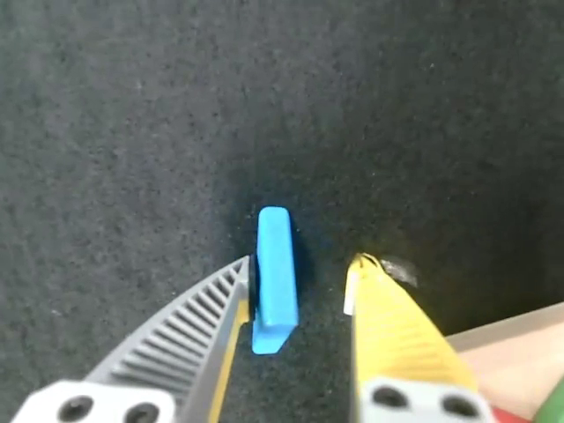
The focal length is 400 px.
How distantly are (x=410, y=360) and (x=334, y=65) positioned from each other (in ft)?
0.235

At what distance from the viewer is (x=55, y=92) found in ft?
0.359

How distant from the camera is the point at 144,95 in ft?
0.354

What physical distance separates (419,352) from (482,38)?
0.075 metres

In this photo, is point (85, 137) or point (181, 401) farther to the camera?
point (85, 137)

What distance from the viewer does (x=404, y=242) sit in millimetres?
114

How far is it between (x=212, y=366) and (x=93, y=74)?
0.264 feet

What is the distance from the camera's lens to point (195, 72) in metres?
0.105

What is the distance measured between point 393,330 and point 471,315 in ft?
0.131

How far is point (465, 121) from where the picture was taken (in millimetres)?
104

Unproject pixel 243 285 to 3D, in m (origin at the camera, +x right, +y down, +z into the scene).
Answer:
(-0.008, 0.021, 0.109)

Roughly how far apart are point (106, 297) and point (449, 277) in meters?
0.104

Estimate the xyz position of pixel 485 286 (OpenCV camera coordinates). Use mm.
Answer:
(61, 23, 116)

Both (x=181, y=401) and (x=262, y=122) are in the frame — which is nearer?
(x=181, y=401)

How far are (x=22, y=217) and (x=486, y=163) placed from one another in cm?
13.3

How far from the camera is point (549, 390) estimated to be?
112 millimetres

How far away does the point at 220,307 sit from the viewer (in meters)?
0.103

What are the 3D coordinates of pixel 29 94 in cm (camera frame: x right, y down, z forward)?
(-6.6, -3.0, 11.0)

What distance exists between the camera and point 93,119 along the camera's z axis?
111 millimetres

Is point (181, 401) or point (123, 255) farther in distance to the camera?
point (123, 255)

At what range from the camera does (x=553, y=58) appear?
0.098 m
